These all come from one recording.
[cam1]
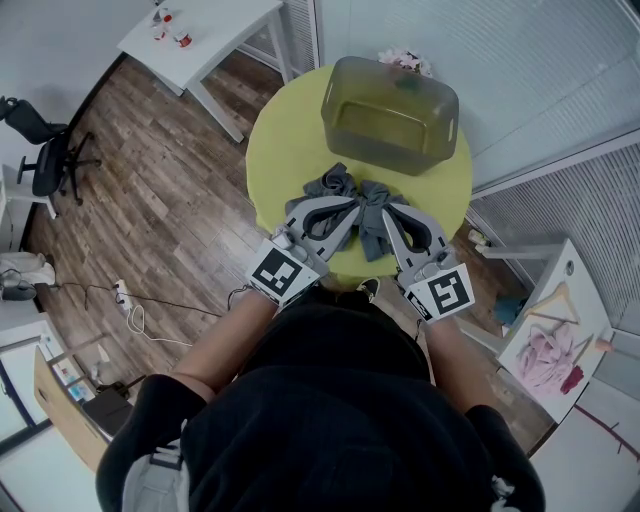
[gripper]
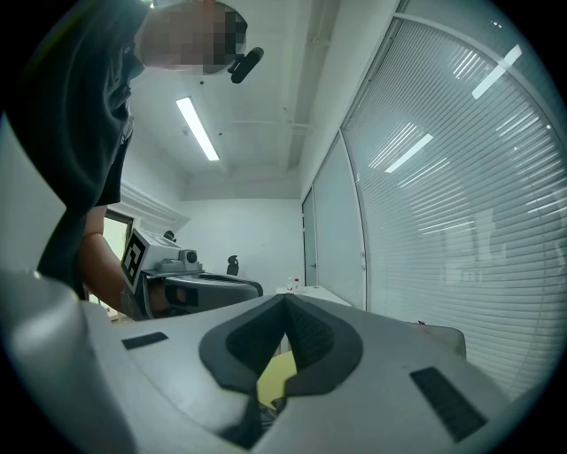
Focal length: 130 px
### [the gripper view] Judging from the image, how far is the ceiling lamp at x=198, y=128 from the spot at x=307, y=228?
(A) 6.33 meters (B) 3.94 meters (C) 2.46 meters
(C) 2.46 meters

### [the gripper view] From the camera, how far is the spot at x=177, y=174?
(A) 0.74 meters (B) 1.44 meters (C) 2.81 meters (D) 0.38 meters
(C) 2.81 meters

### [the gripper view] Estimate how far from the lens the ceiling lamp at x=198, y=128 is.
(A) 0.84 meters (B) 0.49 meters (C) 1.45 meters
(C) 1.45 meters

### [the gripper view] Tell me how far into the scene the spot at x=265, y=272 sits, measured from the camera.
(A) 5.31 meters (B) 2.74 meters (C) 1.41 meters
(B) 2.74 meters

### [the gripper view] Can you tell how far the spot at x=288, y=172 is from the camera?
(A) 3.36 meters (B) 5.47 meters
(A) 3.36 meters

